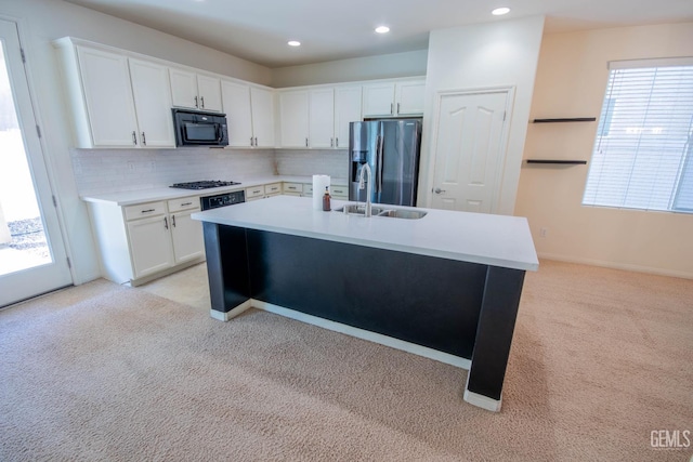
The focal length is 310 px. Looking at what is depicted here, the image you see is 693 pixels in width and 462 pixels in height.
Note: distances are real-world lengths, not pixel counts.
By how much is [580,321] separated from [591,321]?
0.09m

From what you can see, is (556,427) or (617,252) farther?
(617,252)

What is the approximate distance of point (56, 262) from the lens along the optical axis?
9.75ft

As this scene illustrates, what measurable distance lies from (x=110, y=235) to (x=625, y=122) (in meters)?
5.66

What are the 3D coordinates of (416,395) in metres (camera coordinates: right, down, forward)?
(0.41, 0.96, 1.79)

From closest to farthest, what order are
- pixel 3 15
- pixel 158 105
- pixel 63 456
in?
1. pixel 63 456
2. pixel 3 15
3. pixel 158 105

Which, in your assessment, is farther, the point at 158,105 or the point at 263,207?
the point at 158,105

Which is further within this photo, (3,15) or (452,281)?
(3,15)

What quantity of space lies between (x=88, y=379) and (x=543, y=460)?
8.37 feet

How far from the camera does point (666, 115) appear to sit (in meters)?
3.33

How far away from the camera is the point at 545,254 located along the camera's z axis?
160 inches

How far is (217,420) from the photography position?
5.30 feet

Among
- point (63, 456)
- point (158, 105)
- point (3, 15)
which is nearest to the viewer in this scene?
point (63, 456)

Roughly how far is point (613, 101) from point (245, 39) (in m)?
4.38

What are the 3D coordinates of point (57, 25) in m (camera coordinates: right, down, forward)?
(-2.58, -1.84, 2.74)

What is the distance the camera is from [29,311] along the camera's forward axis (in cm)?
264

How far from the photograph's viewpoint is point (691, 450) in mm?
1479

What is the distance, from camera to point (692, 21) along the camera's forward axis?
10.0 feet

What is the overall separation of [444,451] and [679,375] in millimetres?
1777

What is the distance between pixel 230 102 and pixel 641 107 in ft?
16.1

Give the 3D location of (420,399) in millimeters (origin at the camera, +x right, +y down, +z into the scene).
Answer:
(427, 972, 1760)

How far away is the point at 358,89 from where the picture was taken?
432 centimetres

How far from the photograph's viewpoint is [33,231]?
110 inches
